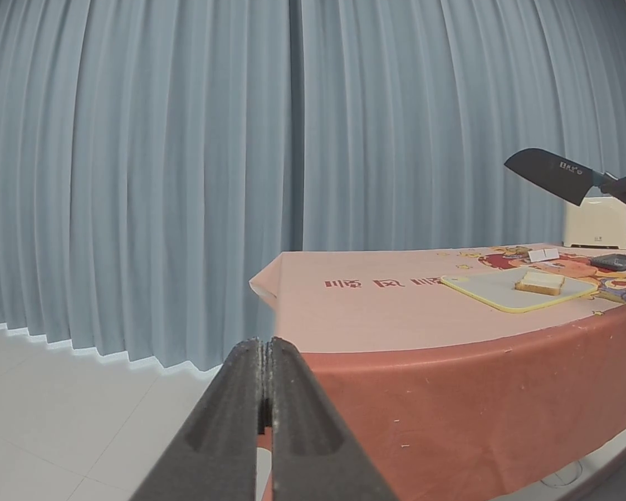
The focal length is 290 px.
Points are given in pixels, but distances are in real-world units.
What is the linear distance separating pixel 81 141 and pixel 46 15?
39.04 inches

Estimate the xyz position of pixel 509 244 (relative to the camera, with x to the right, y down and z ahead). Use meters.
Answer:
(1.104, 0.002, 1.518)

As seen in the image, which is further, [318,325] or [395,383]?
[318,325]

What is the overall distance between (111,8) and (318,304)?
6.141 feet

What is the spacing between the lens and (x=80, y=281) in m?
1.284

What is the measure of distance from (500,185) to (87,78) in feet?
7.590

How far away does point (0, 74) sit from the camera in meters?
0.936

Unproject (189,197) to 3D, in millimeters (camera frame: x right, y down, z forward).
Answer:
(-590, -243, 1282)

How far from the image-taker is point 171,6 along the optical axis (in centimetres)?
103.9

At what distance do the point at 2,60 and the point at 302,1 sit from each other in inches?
78.69

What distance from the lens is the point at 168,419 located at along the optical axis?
1070 millimetres

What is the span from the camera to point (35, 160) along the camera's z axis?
110.5 cm

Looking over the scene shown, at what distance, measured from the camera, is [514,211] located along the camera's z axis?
4.863ft

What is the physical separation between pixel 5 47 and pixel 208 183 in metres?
1.819

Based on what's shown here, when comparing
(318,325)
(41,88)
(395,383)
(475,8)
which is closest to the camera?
(395,383)

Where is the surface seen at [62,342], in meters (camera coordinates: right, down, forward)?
(-1.480, 0.644, 1.352)

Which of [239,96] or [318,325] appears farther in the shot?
[239,96]

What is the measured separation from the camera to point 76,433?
816 mm

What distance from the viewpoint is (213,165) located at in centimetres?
125.8

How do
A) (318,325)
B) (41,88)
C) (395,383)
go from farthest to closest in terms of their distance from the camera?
(41,88) → (318,325) → (395,383)

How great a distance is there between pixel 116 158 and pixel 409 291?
4.755 ft

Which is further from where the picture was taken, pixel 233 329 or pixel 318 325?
pixel 233 329

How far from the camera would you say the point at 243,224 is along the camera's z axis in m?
1.275
